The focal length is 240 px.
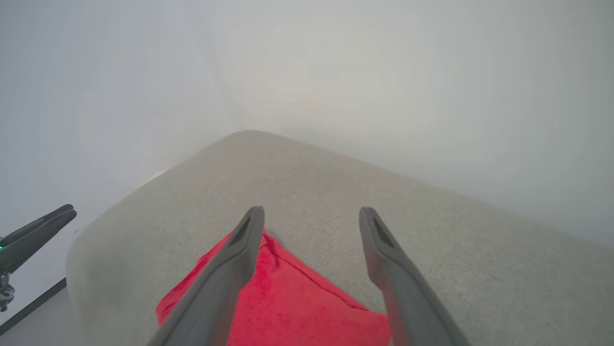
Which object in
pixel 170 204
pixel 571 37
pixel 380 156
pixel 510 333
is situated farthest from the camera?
pixel 380 156

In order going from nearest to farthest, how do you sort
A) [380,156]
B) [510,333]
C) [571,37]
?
[510,333] → [571,37] → [380,156]

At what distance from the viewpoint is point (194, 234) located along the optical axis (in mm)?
392

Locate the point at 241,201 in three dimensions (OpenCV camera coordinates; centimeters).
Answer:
(-11.5, 5.0, 42.8)

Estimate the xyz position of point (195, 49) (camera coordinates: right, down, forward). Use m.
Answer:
(-0.422, -0.469, 0.906)

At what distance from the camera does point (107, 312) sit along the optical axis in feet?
1.085

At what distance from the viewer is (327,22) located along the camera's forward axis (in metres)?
0.500

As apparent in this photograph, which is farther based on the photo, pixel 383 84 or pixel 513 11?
pixel 383 84

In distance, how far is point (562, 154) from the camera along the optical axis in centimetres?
36.7

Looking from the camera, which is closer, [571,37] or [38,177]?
[571,37]

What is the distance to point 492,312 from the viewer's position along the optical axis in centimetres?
23.2

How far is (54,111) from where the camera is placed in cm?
68.5

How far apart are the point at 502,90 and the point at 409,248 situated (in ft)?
0.987

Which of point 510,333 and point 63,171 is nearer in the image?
point 510,333

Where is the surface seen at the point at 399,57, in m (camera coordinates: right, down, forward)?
(0.174, -0.218, 0.452)

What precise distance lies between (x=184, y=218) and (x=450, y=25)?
0.544 metres

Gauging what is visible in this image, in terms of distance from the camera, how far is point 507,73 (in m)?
0.359

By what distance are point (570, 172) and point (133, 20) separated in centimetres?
115.6

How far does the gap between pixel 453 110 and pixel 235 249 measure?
48.8cm

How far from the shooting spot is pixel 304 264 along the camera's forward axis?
11.93 inches

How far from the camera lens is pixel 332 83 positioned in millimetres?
591

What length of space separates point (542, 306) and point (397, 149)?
39.4 cm
